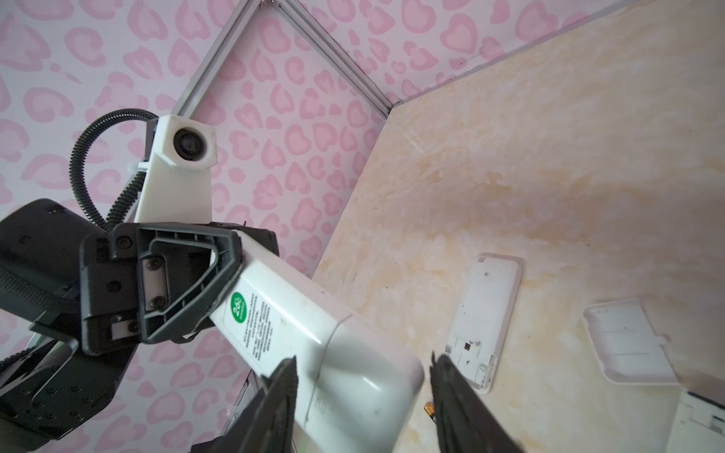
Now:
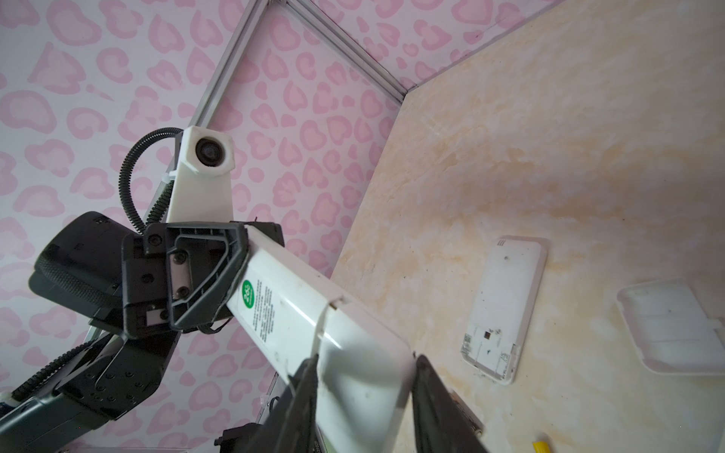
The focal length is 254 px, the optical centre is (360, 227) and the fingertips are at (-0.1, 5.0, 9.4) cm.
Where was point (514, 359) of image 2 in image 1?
[492, 369]
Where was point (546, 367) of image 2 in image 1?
[520, 377]
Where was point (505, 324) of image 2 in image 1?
[484, 337]
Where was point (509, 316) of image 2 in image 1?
[488, 329]
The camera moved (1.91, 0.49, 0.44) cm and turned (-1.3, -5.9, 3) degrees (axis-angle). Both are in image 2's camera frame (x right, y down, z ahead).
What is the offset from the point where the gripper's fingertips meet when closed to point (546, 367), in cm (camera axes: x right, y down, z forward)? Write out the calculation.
Match in image 1: (520, 377)
Lens distortion: small
With the camera's turn undone = (520, 377) rotated by (1.3, 5.9, -3) degrees = (565, 371)
Shift in x = 565 - 546 = 19 px
Pixels from centre = 565 - 360 = 205 px
Depth = (focal length · move right - pixels from centre · move ahead) / shift = (254 · 1.91 - 205 · 0.44) / 19 = (485.14 - 90.2) / 19 = 394.94 / 19 = 20.8 cm
Right of the camera ≈ 15.3 cm
Down from the camera ≈ 10.8 cm
From the fingertips = (right, down, depth) - fingertips = (15.3, 10.8, 20.8) - (-0.1, 5.0, 9.4) = (15.4, 5.8, 11.4) cm
Between the fingers? no
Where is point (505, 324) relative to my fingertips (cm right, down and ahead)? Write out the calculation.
Match in image 1: (484, 337)
Lens distortion: small
With the camera's turn undone = (484, 337) rotated by (1.3, 5.9, -3) degrees = (523, 329)
Shift in x = 523 - 505 = 18 px
Pixels from centre = 523 - 360 = 163 px
Depth = (focal length · move right - pixels from centre · move ahead) / shift = (254 · 1.91 - 163 · 0.44) / 18 = (485.14 - 71.72) / 18 = 413.42 / 18 = 23.0 cm
Right of the camera ≈ 13.2 cm
Down from the camera ≈ 8.2 cm
From the fingertips = (right, down, depth) - fingertips = (13.2, 8.2, 23.0) - (-0.1, 5.0, 9.4) = (13.3, 3.2, 13.6) cm
Between the fingers? no
